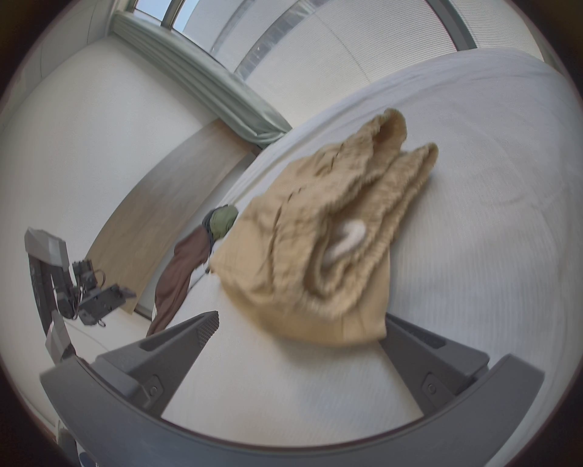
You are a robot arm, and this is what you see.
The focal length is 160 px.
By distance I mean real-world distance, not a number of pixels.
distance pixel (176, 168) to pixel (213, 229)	73.1 centimetres
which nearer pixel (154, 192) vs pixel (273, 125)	Pixel (154, 192)
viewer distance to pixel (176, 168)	81.3 centimetres
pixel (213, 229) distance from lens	44.4 centimetres
